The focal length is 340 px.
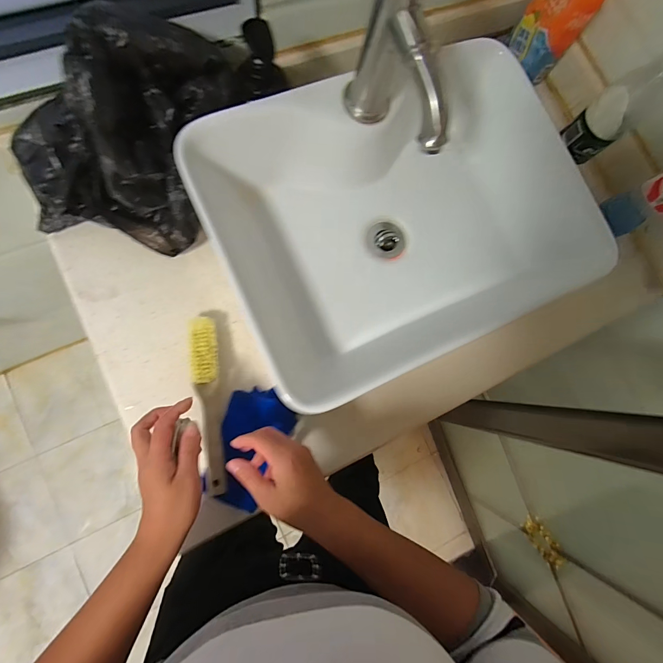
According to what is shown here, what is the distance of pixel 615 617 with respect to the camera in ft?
2.19

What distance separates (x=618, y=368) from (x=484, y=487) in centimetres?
49.6

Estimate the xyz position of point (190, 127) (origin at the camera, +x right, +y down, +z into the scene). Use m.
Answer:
(-0.160, -0.231, 0.384)

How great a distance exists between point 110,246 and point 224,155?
204mm

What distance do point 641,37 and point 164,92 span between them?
2.189 ft

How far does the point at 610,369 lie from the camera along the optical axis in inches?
34.99

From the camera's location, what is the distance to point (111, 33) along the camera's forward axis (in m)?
0.34

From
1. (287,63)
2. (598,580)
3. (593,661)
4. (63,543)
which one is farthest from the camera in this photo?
(63,543)

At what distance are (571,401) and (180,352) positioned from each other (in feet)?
3.60

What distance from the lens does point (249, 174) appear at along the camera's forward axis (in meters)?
0.45

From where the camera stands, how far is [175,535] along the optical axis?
317 mm

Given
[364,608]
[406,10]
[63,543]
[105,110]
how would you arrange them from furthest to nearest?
1. [63,543]
2. [105,110]
3. [406,10]
4. [364,608]

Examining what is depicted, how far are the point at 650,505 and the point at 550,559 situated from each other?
261 millimetres

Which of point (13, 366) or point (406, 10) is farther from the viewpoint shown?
point (13, 366)

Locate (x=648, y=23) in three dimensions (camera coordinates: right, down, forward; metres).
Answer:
(0.451, -0.438, 0.475)

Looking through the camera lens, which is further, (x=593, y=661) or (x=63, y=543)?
(x=63, y=543)

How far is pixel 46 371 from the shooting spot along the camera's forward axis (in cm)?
111.2

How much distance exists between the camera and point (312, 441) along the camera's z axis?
0.47 metres

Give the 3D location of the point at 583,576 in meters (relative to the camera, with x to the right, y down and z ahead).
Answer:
(0.550, 0.534, 0.726)

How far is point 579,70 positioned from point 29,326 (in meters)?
1.44

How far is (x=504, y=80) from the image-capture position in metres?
0.46

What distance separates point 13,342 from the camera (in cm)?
102.1

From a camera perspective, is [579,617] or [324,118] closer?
[324,118]
